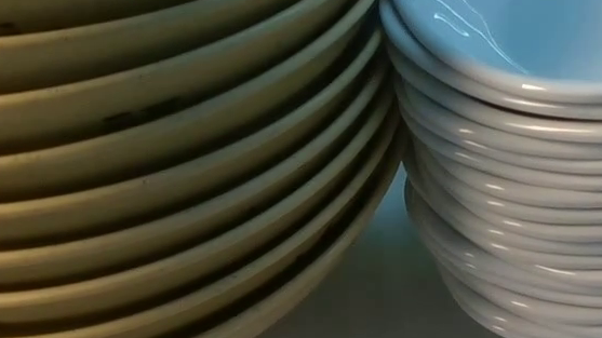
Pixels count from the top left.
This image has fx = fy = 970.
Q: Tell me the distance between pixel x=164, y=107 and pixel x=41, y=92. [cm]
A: 2.8 cm or so.
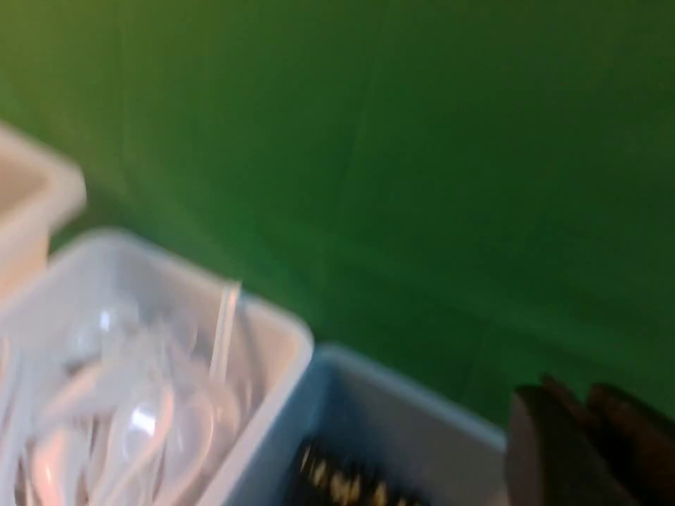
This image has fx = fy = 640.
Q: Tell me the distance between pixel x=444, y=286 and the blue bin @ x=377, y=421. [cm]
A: 15.1 cm or so.
